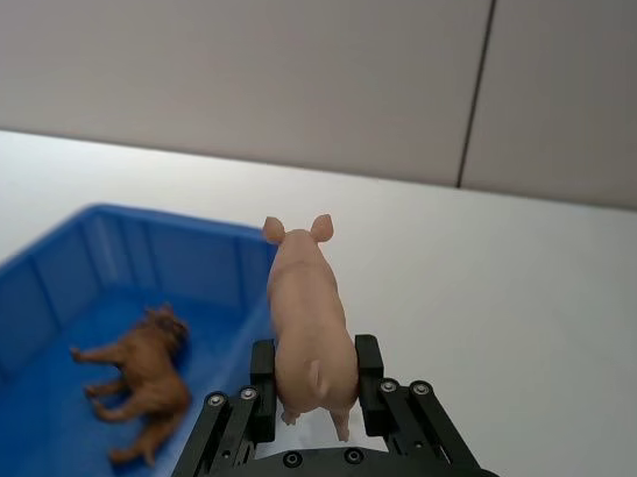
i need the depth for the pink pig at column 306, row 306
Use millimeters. 171 millimeters.
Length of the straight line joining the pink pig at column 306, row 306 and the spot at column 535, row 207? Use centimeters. 40.2 centimeters.
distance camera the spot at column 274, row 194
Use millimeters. 516 millimeters.
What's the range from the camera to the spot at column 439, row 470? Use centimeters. 10.7 centimeters.
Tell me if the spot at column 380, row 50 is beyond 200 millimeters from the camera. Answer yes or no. Yes.
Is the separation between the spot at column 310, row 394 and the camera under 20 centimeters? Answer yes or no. Yes.
